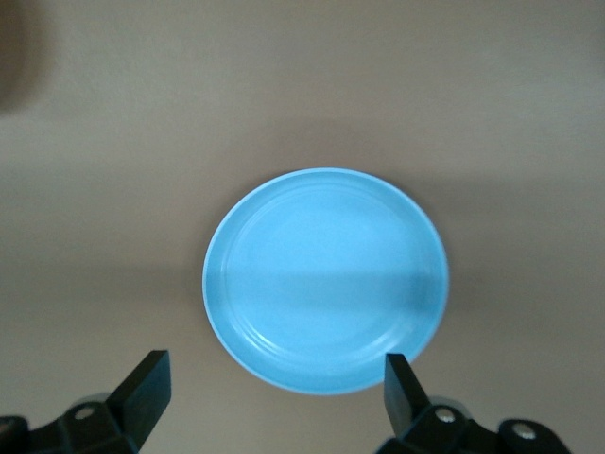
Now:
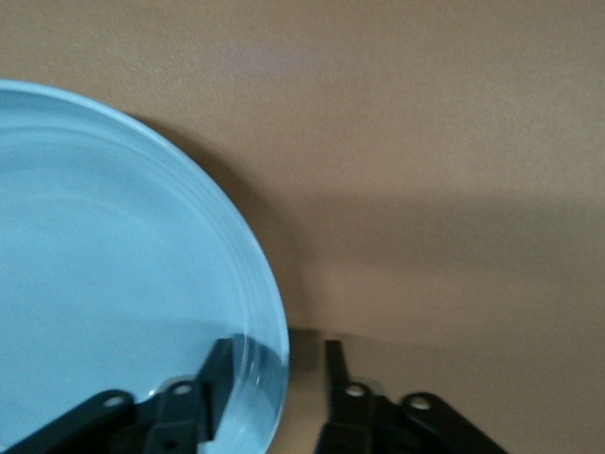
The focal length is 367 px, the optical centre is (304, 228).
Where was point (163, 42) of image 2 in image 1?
[372, 135]
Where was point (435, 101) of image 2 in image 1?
[503, 150]
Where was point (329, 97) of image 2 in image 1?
[452, 153]
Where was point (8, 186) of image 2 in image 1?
[296, 211]
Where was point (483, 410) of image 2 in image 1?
[534, 300]
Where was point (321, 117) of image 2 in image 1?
[449, 163]
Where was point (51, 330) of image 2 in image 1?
[314, 281]
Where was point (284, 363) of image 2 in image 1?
[444, 280]
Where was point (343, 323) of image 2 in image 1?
[461, 262]
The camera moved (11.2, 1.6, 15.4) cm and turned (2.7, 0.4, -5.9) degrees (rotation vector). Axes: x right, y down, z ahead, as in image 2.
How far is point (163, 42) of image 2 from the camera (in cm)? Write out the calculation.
In image 1: (372, 135)
Lens distortion: small
Corrected for the turn = (372, 135) rotated by (-2.7, -0.4, 5.9) degrees = (377, 161)
Shift in x = 377 − 163 = 214 px
Pixels from centre = 377 − 304 = 73 px
Depth = (focal length × move right − pixels from centre × move ahead) / shift = (367 × 11.2 − 73 × 15.4) / 214 = (4110.4 − 1124.2) / 214 = 2986.2 / 214 = 14.0 cm
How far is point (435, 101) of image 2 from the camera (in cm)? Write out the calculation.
In image 1: (503, 150)
Lens distortion: small
Corrected for the turn = (503, 150) rotated by (-2.7, -0.4, 5.9) degrees = (504, 189)
Shift in y = 189 − 101 = 88 px
Pixels from centre = 189 − 228 = -39 px
Depth = (focal length × move down − pixels from centre × move ahead) / shift = (367 × 1.6 − (-39) × 15.4) / 88 = (587.2 − (-600.6)) / 88 = 1187.8 / 88 = 13.5 cm
